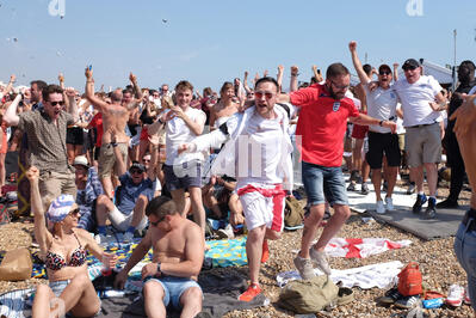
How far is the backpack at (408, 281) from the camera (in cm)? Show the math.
Edges: (410, 262), (410, 296)
Physical span ≈ 29.8 cm
Span in pixels = 296 − 262 = 34 px
Focal length ≈ 480 px
Distance = focal length × physical span ÷ span in pixels = 480 × 29.8 ÷ 34 = 420.7 cm
